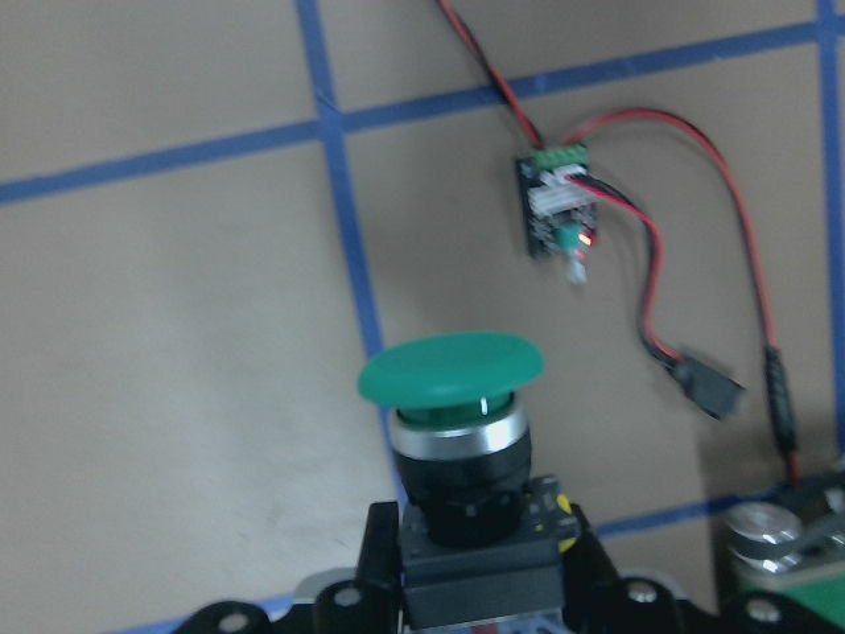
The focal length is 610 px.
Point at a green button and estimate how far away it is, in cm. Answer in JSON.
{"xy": [458, 369], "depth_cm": 12.0}
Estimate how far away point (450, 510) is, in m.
0.12
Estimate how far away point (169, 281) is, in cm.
29.1
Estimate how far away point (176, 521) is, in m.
0.31
